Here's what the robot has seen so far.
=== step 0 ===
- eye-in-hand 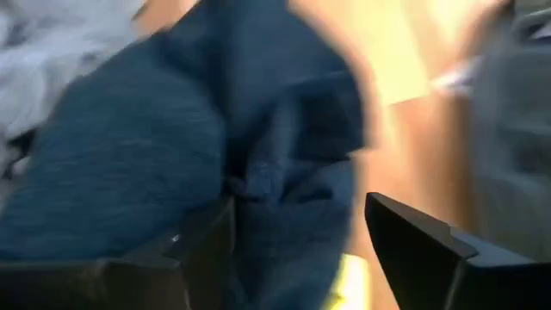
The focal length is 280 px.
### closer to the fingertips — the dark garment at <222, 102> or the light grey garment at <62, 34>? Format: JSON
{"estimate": "dark garment"}

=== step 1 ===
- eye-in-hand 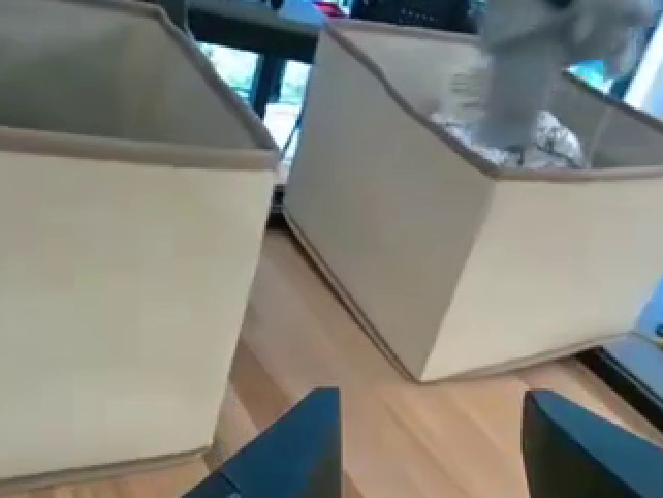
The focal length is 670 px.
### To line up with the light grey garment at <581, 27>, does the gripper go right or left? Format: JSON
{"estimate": "right"}

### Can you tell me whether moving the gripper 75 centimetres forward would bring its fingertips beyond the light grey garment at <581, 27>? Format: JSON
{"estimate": true}

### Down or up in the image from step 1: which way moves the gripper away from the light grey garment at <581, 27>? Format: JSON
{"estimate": "down"}

